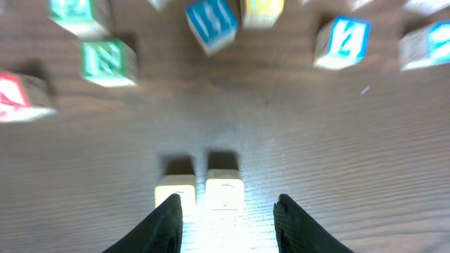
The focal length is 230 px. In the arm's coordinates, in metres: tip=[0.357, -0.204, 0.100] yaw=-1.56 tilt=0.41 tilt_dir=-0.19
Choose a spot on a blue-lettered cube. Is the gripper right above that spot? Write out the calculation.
Blue-lettered cube: pixel (424, 45)
Spot straight below the gripper: (214, 157)
Gap right in the picture ≈ 0.176 m
Gap up in the picture ≈ 0.099 m
Picture right, in the arm's axes = (cos(yaw), sin(yaw)) = (cos(-1.56), sin(-1.56)) = (0.011, -1.000)
Picture up, in the arm's axes = (-sin(yaw), cos(yaw)) = (1.000, 0.011)
Move = gap right × picture right + gap up × picture up = 0.176 × (0.011, -1.000) + 0.099 × (1.000, 0.011) = (0.101, -0.175) m
New position = tip + move = (0.357, -0.204) + (0.101, -0.175) = (0.458, -0.379) m
Distance to move = √(0.101² + (-0.175)²) = 0.202 m
Lined up (within 0.02 m)? 0.202 ≥ 0.02, so no
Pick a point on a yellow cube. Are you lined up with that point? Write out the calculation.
Yellow cube: pixel (254, 11)
Spot straight below the gripper: (214, 157)
Gap right in the picture ≈ 0.030 m
Gap up in the picture ≈ 0.121 m
Picture right, in the arm's axes = (cos(yaw), sin(yaw)) = (cos(-1.56), sin(-1.56)) = (0.011, -1.000)
Picture up, in the arm's axes = (-sin(yaw), cos(yaw)) = (1.000, 0.011)
Move = gap right × picture right + gap up × picture up = 0.030 × (0.011, -1.000) + 0.121 × (1.000, 0.011) = (0.121, -0.029) m
New position = tip + move = (0.357, -0.204) + (0.121, -0.029) = (0.478, -0.233) m
Distance to move = √(0.121² + (-0.029)²) = 0.124 m
Lined up (within 0.02 m)? 0.124 ≥ 0.02, so no
